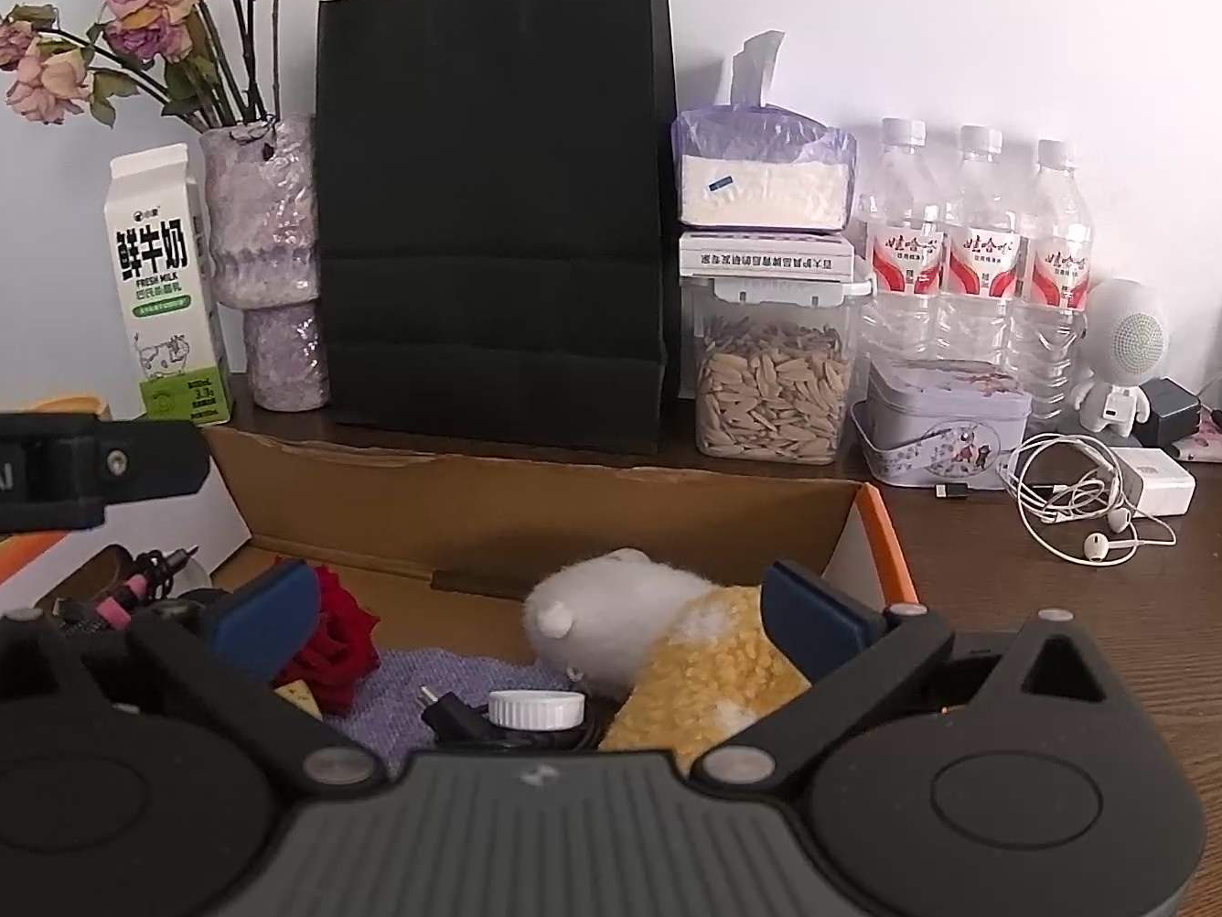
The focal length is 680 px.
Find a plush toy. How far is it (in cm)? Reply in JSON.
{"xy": [594, 622], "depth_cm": 22.4}
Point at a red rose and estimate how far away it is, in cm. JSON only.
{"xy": [339, 655], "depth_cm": 22.3}
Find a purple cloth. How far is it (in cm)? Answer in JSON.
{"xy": [385, 721], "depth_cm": 21.3}
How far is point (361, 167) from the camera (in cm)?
44.7
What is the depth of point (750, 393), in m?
0.41
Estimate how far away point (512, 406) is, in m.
0.47
